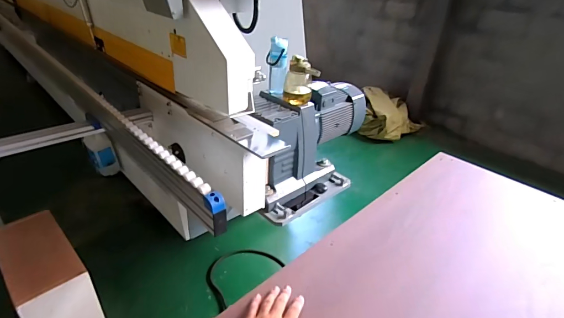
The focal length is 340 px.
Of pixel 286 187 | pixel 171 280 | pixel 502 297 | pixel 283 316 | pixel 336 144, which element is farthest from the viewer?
pixel 336 144

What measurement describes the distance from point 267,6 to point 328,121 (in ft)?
1.922

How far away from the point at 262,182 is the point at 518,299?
0.813m

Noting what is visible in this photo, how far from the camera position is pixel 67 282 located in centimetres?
109.0

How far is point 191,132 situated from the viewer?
4.480ft

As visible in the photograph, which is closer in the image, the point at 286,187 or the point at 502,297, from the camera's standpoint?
the point at 502,297

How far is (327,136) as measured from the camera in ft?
5.018

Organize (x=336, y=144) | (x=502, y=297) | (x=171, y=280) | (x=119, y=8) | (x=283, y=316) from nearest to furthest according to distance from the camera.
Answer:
(x=283, y=316) → (x=502, y=297) → (x=171, y=280) → (x=119, y=8) → (x=336, y=144)

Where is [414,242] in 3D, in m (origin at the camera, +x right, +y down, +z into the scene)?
(0.288, 0.182, 0.738)

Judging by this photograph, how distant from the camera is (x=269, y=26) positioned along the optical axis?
1.575 meters

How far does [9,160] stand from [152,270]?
74.9cm

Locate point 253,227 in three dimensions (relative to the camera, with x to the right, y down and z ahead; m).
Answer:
(-0.159, 0.389, 1.926)

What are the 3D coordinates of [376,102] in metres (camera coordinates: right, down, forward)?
(0.779, -0.462, 2.807)

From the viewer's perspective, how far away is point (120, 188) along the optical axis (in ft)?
6.890

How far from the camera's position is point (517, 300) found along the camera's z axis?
2.020 feet

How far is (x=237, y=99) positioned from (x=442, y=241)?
749 millimetres

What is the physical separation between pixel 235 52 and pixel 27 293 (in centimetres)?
97.0

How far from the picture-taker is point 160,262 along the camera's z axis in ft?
5.369

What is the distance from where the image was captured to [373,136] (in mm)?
2796

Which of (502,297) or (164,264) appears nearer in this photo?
(502,297)

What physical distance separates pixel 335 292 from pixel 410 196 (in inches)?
15.14

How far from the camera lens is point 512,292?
63.5 centimetres

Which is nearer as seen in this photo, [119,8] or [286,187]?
[286,187]
